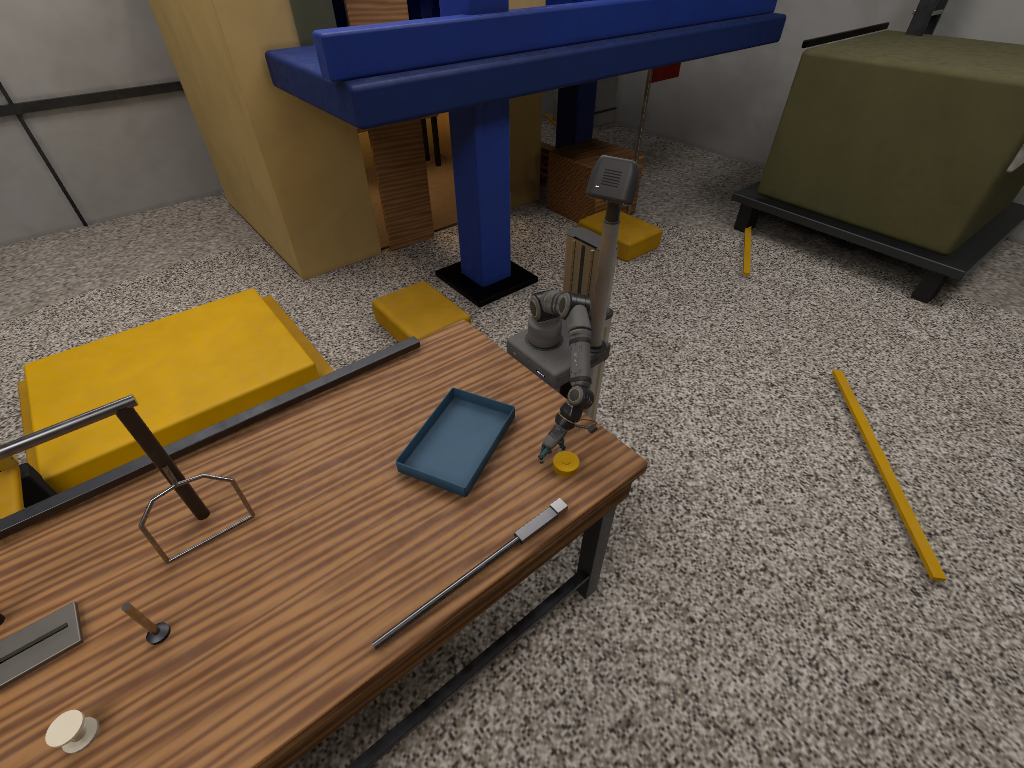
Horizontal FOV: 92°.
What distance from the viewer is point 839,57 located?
350.9cm

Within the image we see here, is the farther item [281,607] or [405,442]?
[405,442]

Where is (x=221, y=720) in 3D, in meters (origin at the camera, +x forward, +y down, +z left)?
(1.049, 0.709, 0.612)

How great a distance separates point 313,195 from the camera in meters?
3.66

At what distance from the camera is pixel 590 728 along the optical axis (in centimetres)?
174.4

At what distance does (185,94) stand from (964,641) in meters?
6.68

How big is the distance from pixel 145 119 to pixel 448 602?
5.52 m

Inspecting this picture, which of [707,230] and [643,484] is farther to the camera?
[707,230]

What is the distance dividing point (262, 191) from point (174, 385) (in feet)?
5.86

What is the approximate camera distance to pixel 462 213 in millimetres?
3560

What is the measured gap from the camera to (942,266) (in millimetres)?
3480

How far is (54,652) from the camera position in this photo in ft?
3.73

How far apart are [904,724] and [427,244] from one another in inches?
164.63

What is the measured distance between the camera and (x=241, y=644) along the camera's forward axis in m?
1.16

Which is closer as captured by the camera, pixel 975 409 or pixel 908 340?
pixel 975 409

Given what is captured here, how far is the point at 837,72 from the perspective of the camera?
3.55 metres

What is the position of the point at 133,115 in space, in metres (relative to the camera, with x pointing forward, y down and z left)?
(4.520, -2.436, 3.434)

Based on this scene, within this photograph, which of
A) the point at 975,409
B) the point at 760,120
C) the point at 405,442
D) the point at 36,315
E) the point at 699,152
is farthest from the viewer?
the point at 699,152

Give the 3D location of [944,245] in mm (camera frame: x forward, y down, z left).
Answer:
(3501, -973, -3039)

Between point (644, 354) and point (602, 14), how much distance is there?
2.15 metres

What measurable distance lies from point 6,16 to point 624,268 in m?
5.10

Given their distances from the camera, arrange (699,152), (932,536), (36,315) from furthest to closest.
(699,152) > (36,315) > (932,536)

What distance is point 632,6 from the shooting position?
323.3 centimetres
